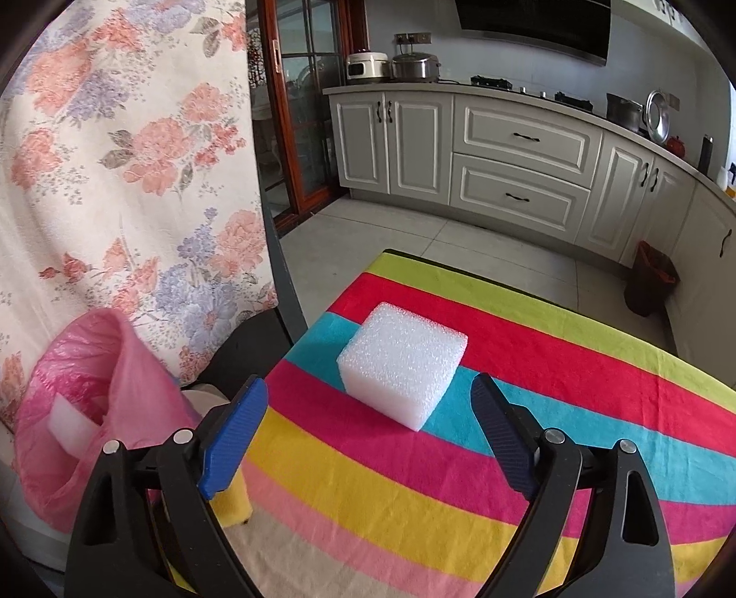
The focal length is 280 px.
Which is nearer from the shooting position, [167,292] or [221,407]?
[221,407]

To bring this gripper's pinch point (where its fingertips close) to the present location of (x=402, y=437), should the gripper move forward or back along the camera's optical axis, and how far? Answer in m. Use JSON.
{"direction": "forward", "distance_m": 0.057}

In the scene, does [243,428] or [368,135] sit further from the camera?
[368,135]

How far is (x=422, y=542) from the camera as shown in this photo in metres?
0.13

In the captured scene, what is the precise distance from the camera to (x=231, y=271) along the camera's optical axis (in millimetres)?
459

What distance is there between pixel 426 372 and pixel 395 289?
0.454 ft

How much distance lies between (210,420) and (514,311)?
26.9 cm

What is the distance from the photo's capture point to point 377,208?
1.75 meters

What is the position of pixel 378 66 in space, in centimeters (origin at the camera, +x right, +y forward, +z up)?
(5.3, 126.4, 142.4)

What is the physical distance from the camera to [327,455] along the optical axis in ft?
0.59

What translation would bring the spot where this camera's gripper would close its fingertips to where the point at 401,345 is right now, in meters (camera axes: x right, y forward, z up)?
(0.020, 0.053, 0.009)

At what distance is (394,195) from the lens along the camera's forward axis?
1.66 metres

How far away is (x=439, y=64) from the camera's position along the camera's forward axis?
1243 millimetres

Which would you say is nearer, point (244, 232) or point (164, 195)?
point (164, 195)

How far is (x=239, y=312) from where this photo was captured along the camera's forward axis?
521 millimetres

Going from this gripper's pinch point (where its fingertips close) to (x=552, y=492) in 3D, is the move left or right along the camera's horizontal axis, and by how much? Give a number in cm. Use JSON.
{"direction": "right", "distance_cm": 4.3}

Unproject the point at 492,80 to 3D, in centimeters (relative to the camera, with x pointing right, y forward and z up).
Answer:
(64.2, 102.8, 116.1)

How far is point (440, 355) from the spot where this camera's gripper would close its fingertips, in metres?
0.06

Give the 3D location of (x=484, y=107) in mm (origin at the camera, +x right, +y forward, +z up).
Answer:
(542, 1019, 925)

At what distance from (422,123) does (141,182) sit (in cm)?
137.2

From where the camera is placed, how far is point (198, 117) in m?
0.29

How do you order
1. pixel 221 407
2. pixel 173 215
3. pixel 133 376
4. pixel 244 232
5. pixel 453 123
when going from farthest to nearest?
pixel 453 123 → pixel 244 232 → pixel 173 215 → pixel 133 376 → pixel 221 407

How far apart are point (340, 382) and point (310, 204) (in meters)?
1.78

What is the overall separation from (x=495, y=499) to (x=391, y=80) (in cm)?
187.8

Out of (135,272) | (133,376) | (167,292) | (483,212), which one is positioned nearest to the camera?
(133,376)

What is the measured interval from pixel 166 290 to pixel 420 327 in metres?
0.39

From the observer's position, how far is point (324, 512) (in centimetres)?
14.9
